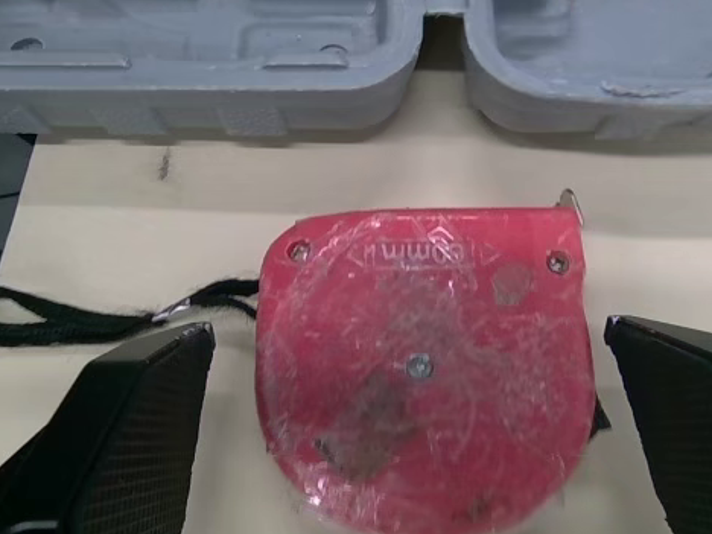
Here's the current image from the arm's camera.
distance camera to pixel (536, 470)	87 mm
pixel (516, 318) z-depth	92 mm
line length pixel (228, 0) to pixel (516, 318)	95 mm
